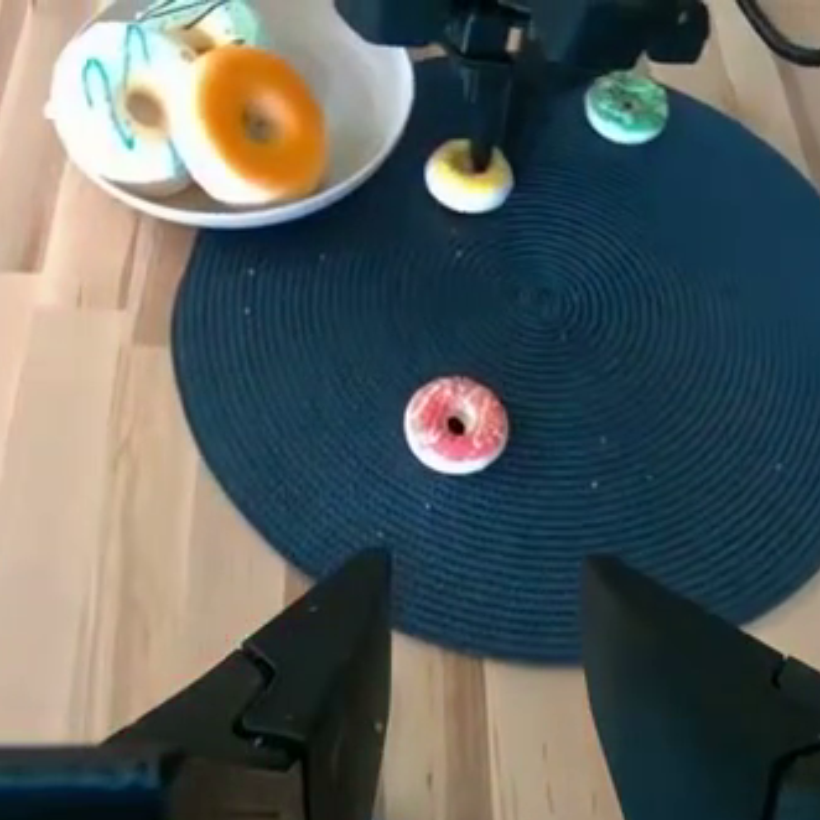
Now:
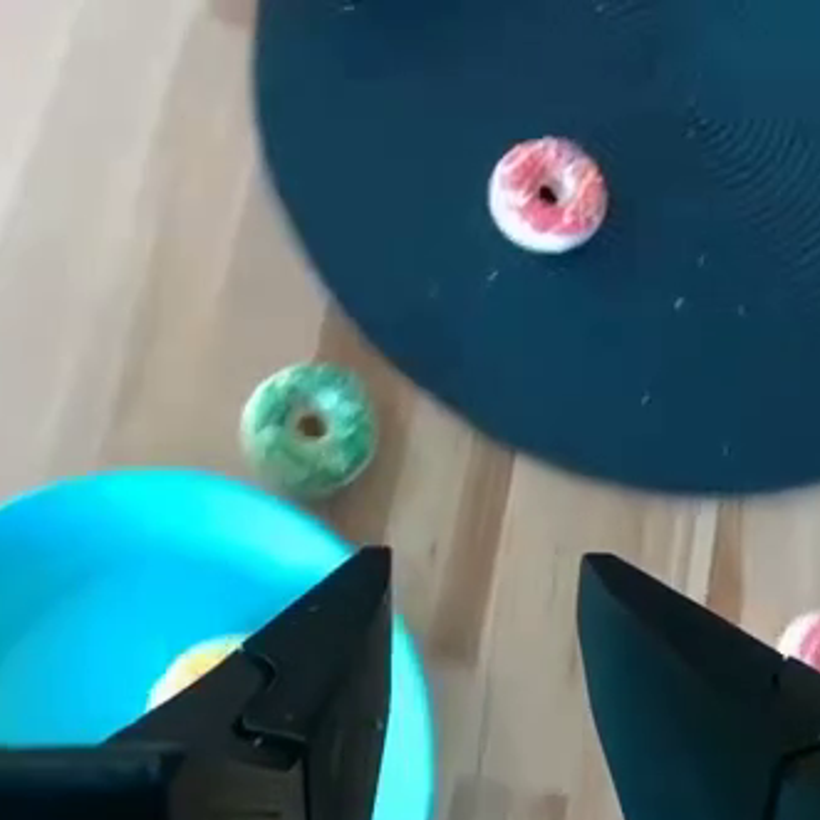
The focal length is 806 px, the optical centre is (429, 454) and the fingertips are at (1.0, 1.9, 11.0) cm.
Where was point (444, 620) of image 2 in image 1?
out of view
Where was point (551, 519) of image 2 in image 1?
[531, 717]
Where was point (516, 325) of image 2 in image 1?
[457, 544]
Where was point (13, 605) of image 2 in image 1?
out of view
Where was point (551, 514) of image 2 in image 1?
[530, 712]
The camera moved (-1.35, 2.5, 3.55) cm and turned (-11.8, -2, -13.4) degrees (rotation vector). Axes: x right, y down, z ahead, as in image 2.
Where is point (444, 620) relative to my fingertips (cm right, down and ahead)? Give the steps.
Match in image 1: out of view, so can't triangulate
Estimated depth ≈ 33.2 cm
Right of the camera = (x - centre x) * depth / focal length = (444 - 429) * 33.2 / 806 = 0.6 cm
Down from the camera = (y - centre y) * depth / focal length = (620 - 454) * 33.2 / 806 = 6.8 cm
Offset = (right, down, depth) - fingertips = (0.6, 6.8, 33.2) - (1.0, 1.9, 11.0) = (-0.4, 4.9, 22.2) cm
Would closing now pinch that exact spot? no
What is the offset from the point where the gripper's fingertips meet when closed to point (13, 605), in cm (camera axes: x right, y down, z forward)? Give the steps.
Match in image 1: out of view, so can't triangulate
Estimated depth ≈ 30.2 cm
Right of the camera = (x - centre x) * depth / focal length = (13 - 429) * 30.2 / 806 = -15.6 cm
Down from the camera = (y - centre y) * depth / focal length = (605 - 454) * 30.2 / 806 = 5.7 cm
Offset = (right, down, depth) - fingertips = (-15.6, 5.7, 30.2) - (1.0, 1.9, 11.0) = (-16.6, 3.8, 19.2) cm
Would closing now pinch that exact spot? no
